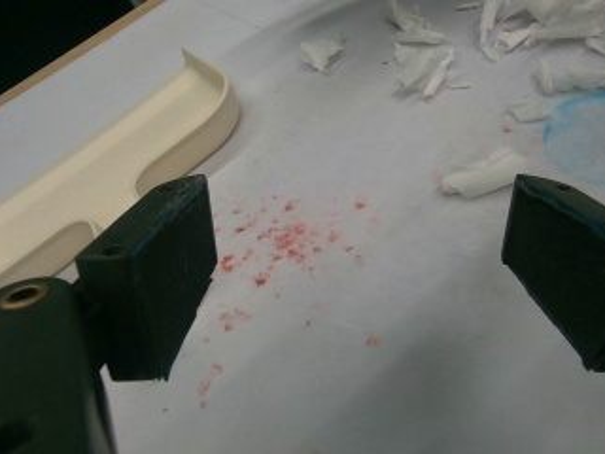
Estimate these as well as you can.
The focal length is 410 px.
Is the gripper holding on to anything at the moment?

No, there is nothing between the gripper's jaws.

which is nearer, the spot at pixel x=411, y=377 or the spot at x=80, y=190

the spot at pixel x=411, y=377

Please verify whether the lens is less than 190 mm from the spot at pixel x=345, y=290.

yes

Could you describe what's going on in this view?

A pale surface is scattered with small red specks, with crumpled or torn pieces of white paper towards the back. A curved cream plastic object lies on the left, and part of a blue ring-shaped mark shows at the right edge. Dark gripper parts come into view from both sides.

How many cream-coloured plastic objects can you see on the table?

I can see one cream-coloured plastic object.

